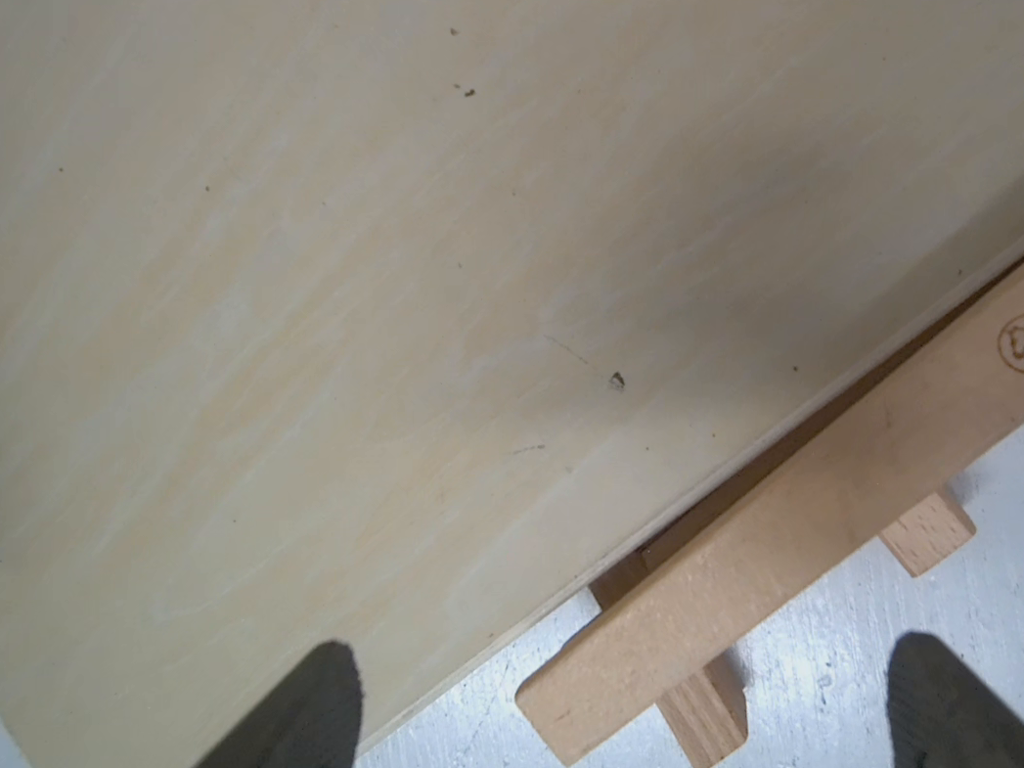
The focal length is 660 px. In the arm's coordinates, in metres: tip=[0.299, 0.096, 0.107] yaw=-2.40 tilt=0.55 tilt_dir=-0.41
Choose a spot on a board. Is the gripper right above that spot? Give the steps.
Board: at (404, 93)
Going straight down, the gripper lands at: (640, 568)
Error right in the image ≈ -0.065 m
Error up in the image ≈ 0.103 m
Image right, in the arm's axes = (cos(yaw), sin(yaw)) = (cos(-2.40), sin(-2.40)) = (-0.737, -0.675)
Image up, in the arm's axes = (-sin(yaw), cos(yaw)) = (0.675, -0.737)
Move = error right × image right + error up × image up = -0.065 × (-0.737, -0.675) + 0.103 × (0.675, -0.737) = (0.117, -0.032) m
Target = tip + move = (0.299, 0.096) + (0.117, -0.032) = (0.416, 0.064) m
Length of the move = √(0.117² + (-0.032)²) = 0.121 m
Lined up (within 0.02 m)? 0.121 ≥ 0.02, so no
